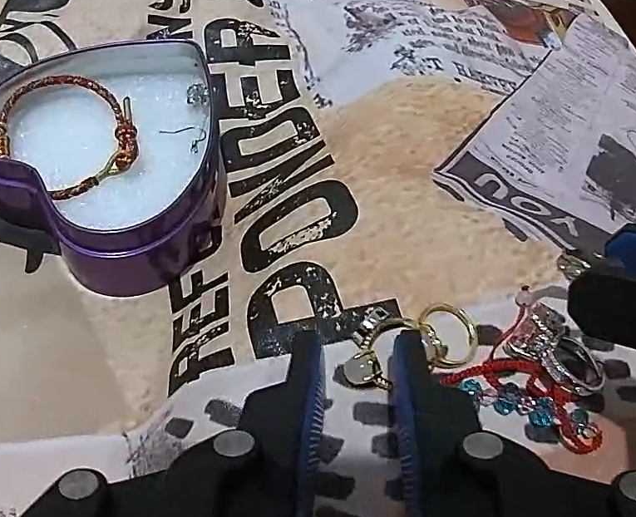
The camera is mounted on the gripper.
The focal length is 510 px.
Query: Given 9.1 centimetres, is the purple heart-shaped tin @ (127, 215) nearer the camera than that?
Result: no
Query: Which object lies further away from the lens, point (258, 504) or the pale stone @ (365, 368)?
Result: the pale stone @ (365, 368)
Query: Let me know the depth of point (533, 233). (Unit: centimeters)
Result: 16.2 centimetres
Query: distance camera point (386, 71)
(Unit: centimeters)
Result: 21.3 centimetres
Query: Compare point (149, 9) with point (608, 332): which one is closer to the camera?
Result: point (608, 332)
